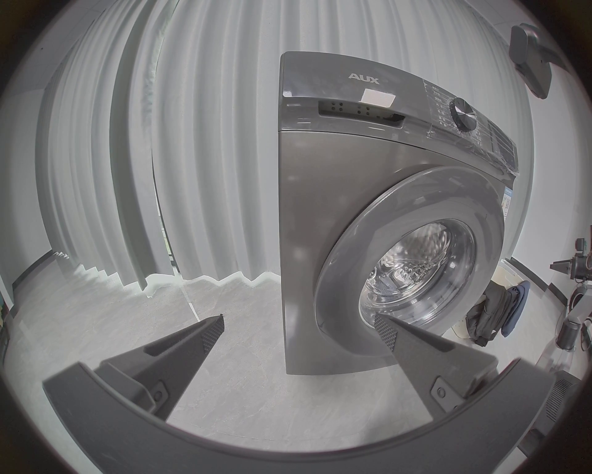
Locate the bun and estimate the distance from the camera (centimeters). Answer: The camera can't see the bun from here.
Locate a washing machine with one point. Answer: <381, 210>
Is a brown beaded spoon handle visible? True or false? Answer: False.
